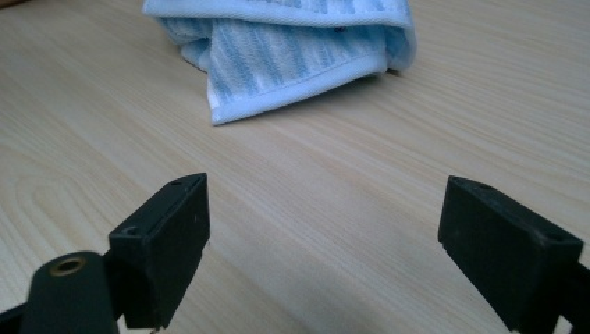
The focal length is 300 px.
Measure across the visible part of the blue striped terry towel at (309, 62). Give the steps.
Real span ≈ 16.5 cm
Edge pixels: (189, 62), (411, 62)
Apparent span = 411 - 189 = 222 px
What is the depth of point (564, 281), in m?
0.063
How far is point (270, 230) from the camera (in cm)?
15.1
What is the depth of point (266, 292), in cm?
13.3
